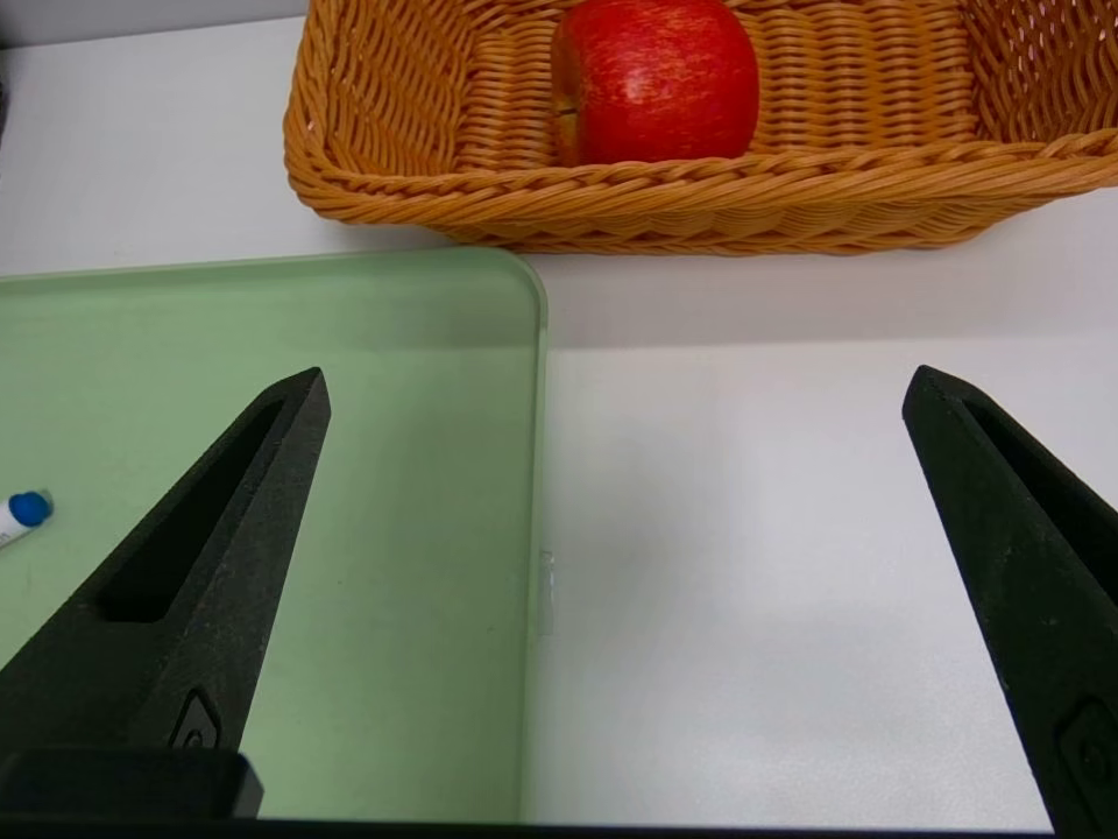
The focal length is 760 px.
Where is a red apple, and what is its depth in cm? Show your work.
Location: (655, 79)
Endpoints: (551, 82), (758, 82)
Size in pixels = 758 - 551 = 207 px
Actual size ≈ 7.5 cm
Depth = focal length × actual size / size in pixels = 760 × 7.5 / 207 = 27.5 cm
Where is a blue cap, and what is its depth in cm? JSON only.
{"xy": [29, 508], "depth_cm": 31.7}
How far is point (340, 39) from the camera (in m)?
0.286
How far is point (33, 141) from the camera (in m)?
0.413
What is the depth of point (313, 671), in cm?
28.5
